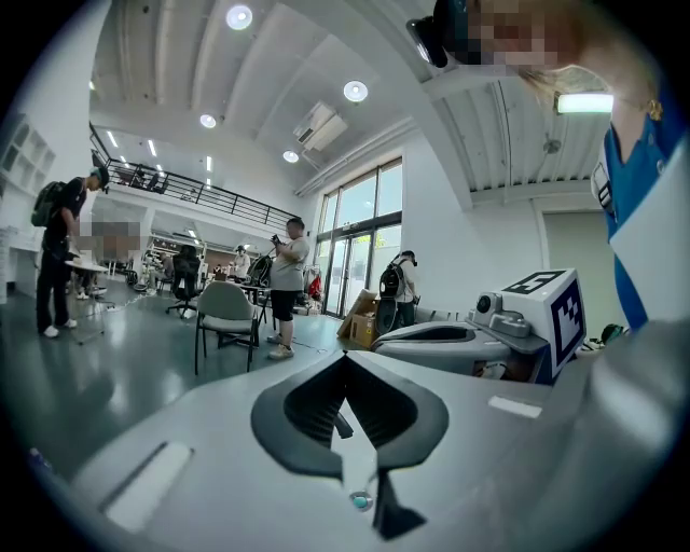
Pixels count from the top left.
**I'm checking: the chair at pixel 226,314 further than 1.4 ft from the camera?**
Yes.

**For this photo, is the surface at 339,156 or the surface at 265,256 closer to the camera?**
Pretty sure it's the surface at 265,256.

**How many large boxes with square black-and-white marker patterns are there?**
Just one

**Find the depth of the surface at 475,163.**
That's 5.1 ft.

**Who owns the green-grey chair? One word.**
Unknown

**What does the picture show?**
A fisheye view over a dark two-jawed gripper shows a bright, high-ceilinged workspace with several people standing around, chairs, tall glass doors and an upper level with a railing.

